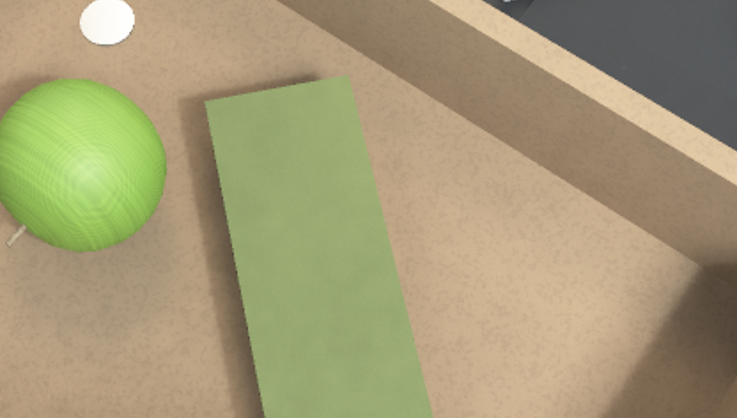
Q: Tell which is farther away: the coin at pixel <107, 22> or the block at pixel <323, 307>.
A: the coin
Q: How far does the camera sit from pixel <436, 68>? A rough figure will do.
A: 53 cm
Q: what is distance between the coin at pixel <107, 22> and the block at pixel <323, 307>
A rough figure will do.
A: 18 cm
Q: What is the distance between the camera and pixel <348, 30>? A rough figure will do.
A: 55 cm
